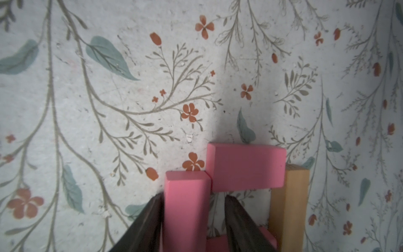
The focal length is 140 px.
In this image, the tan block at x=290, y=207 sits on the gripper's right.
